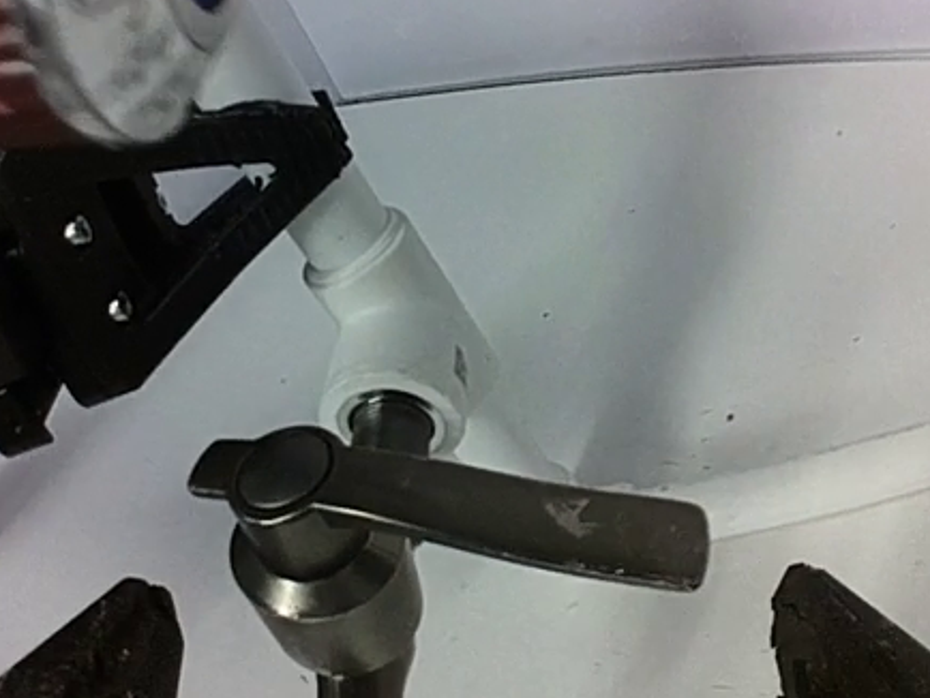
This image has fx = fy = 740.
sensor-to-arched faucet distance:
not in view
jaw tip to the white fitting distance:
9.7cm
